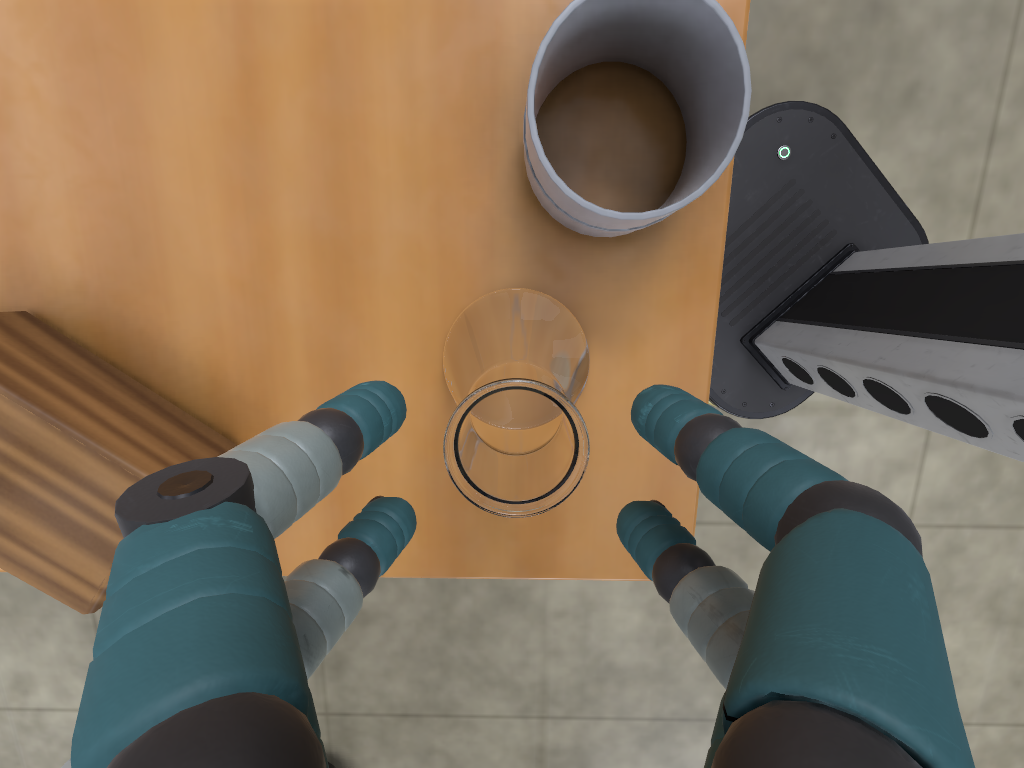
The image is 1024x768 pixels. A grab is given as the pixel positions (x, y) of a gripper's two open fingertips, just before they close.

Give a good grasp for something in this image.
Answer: [[422, 417], [609, 417]]

